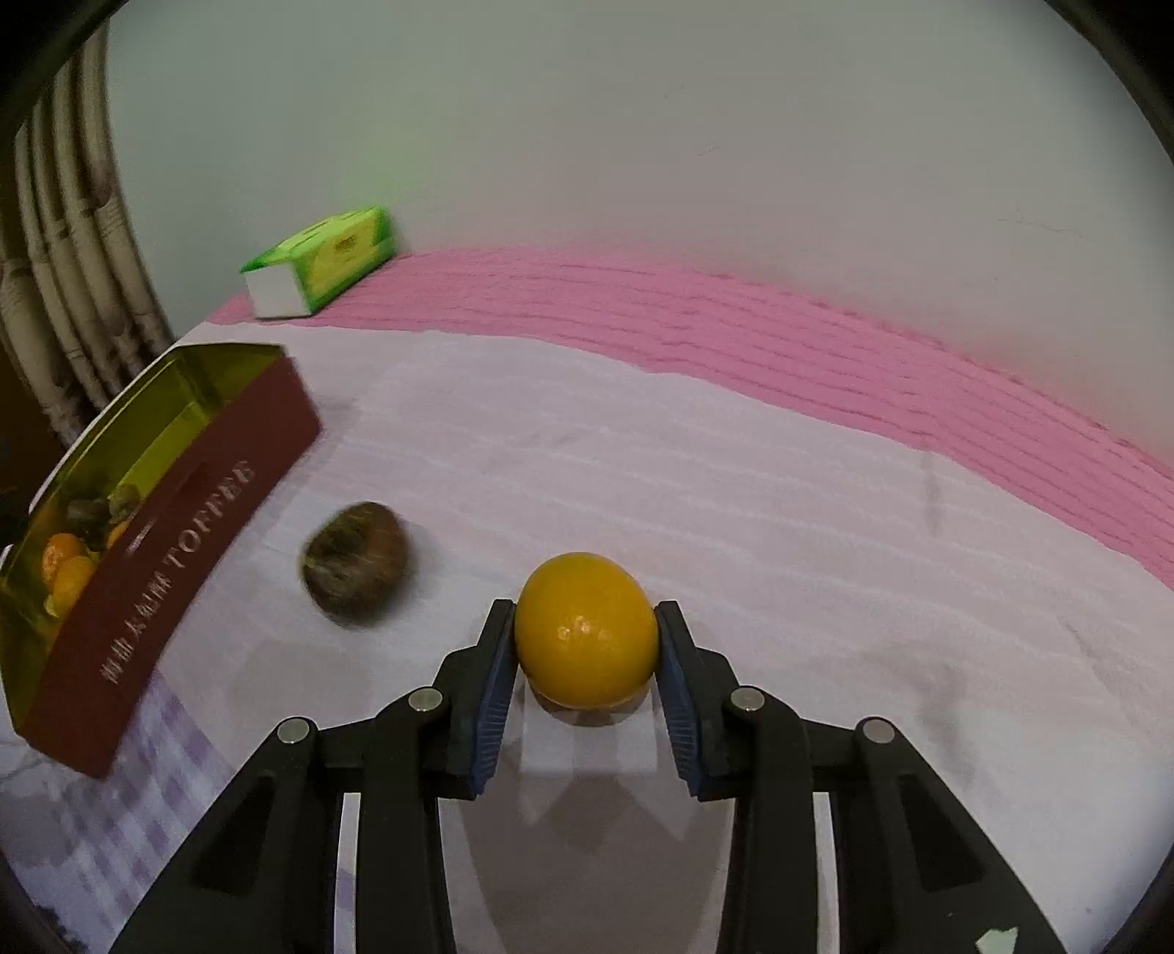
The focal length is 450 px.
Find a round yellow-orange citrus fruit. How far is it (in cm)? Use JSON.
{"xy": [587, 630], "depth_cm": 9.6}
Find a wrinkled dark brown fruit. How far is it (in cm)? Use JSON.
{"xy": [355, 562], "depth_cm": 13.0}
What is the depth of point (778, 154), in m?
0.219
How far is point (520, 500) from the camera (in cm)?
17.1
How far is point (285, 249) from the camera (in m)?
0.287
